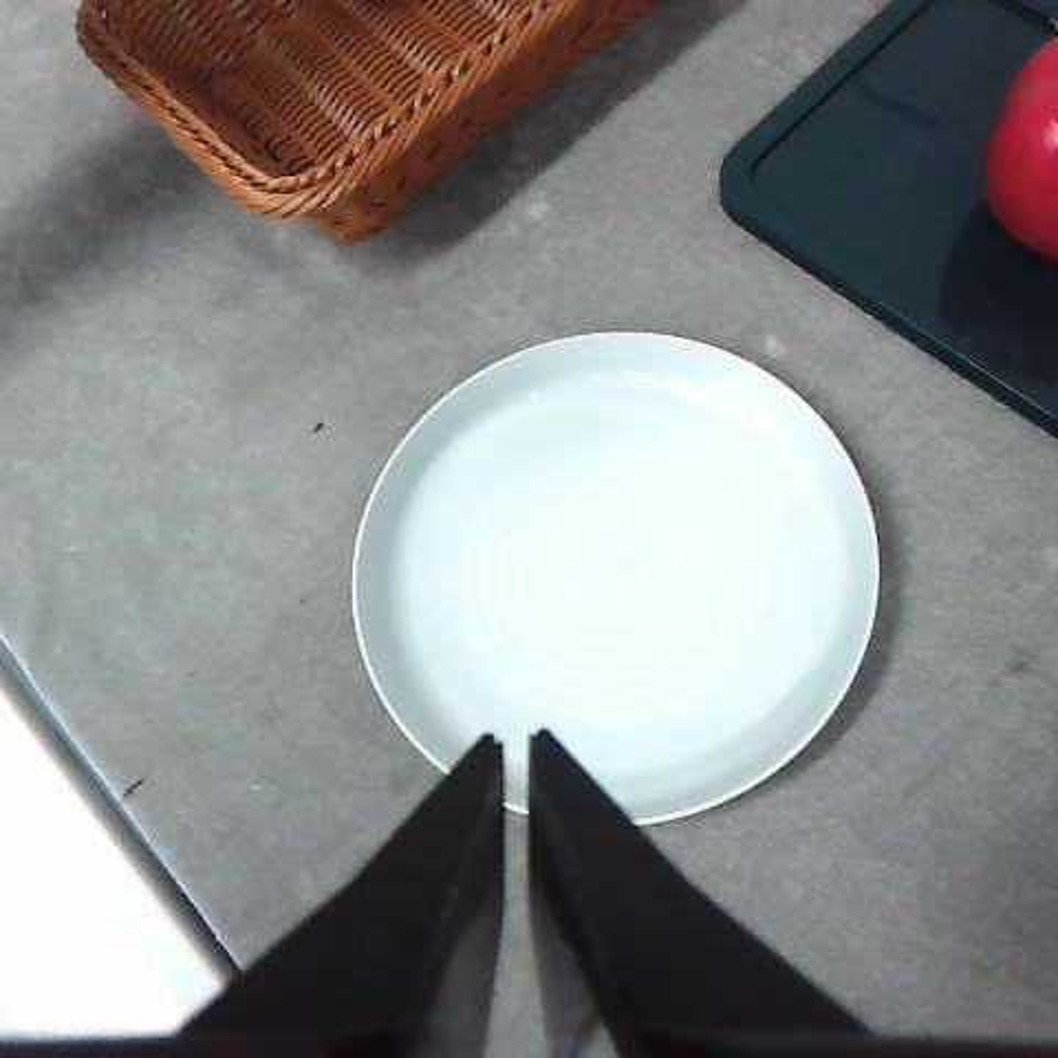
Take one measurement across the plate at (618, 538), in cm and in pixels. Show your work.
True span ≈ 18.5 cm
Edge pixels: (357, 551), (875, 598)
Apparent span = √((875 - 357)² + (598 - 551)²) = 520 px
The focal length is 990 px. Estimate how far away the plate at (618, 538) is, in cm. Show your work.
Distance = focal length · true span / apparent span = 990 · 18.5 / 520 = 35.2 cm
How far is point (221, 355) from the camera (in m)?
0.444
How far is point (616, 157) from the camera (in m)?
0.442
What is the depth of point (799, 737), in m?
0.319
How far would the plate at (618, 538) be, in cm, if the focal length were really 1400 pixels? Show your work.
Distance = focal length · true span / apparent span = 1400 · 18.5 / 520 = 49.8 cm
